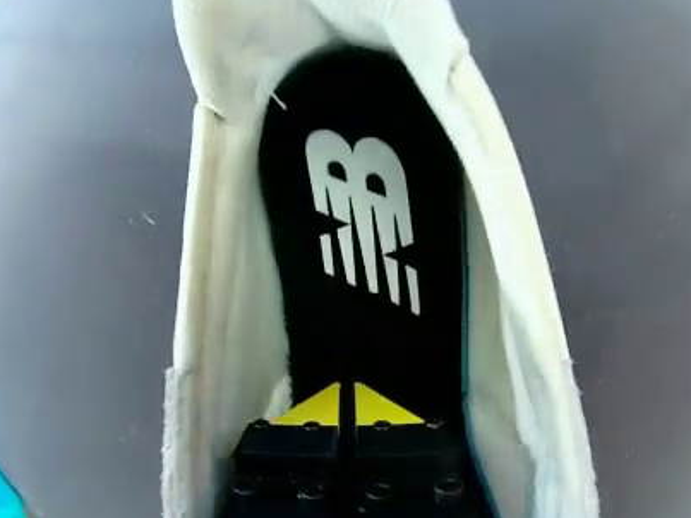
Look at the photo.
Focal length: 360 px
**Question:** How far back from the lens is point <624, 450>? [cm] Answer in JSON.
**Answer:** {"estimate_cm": 12.2}

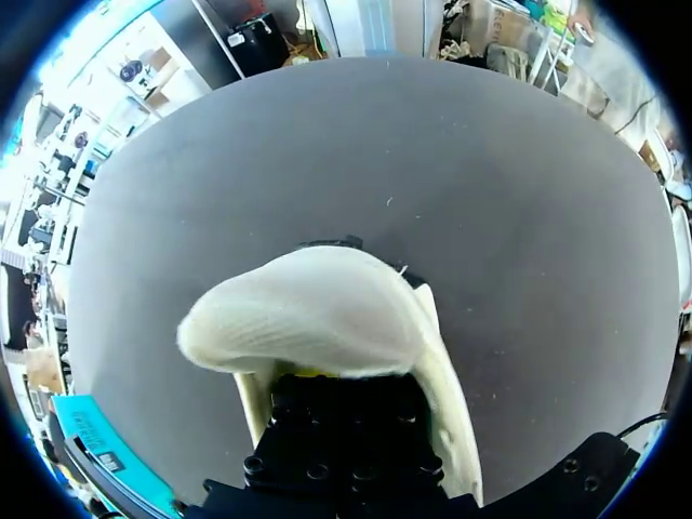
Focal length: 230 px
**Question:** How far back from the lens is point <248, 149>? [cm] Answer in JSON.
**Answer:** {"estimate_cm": 19.5}

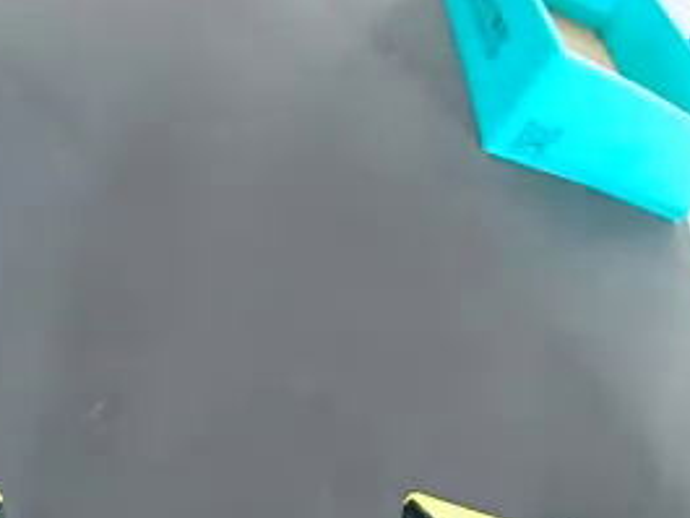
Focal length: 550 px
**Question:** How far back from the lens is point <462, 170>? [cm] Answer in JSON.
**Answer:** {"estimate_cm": 49.7}

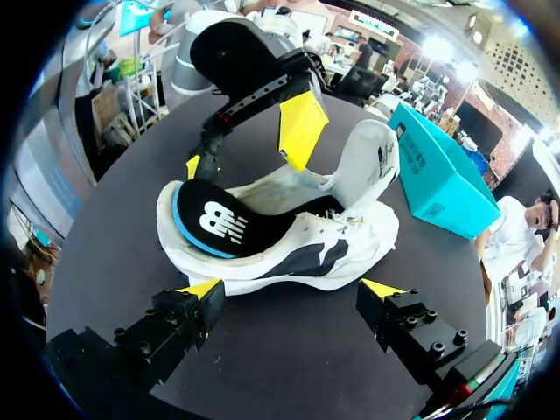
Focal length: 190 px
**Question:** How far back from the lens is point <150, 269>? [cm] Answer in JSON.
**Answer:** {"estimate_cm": 17.2}

